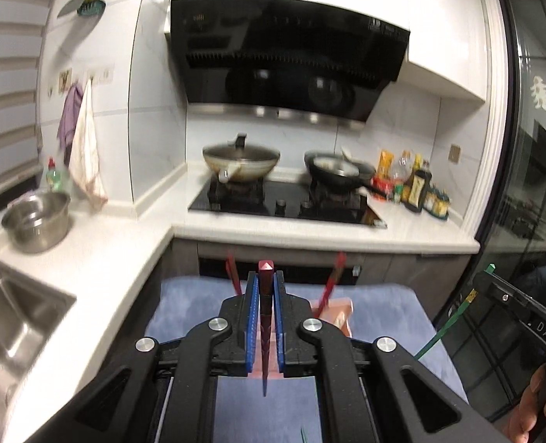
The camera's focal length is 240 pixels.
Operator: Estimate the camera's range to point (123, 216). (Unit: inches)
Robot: 27.1 in
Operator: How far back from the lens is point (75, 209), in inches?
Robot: 26.4 in
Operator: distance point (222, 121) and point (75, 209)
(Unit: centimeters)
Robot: 80.8 cm
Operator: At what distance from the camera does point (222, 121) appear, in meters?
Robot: 1.115 m
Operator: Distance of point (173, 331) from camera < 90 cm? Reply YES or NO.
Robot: YES
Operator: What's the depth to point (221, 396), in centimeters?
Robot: 32.6 cm
